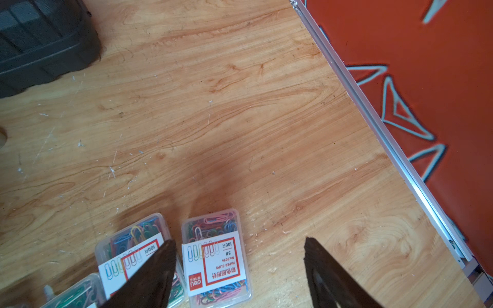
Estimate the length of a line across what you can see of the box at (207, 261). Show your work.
Actual span ~ 5.1 cm
Opposite edges: (184, 265), (245, 255)
Span in pixels = sqrt((245 - 184)**2 + (265 - 255)**2) = 62 px
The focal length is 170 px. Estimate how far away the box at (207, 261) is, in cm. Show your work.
Distance = focal length * actual span / span in pixels = 170 * 5.1 / 62 = 14.0 cm
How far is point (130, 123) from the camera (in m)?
0.192
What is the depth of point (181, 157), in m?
0.189
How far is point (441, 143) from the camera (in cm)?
25.1
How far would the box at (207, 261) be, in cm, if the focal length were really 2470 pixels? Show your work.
Distance = focal length * actual span / span in pixels = 2470 * 5.1 / 62 = 203.2 cm
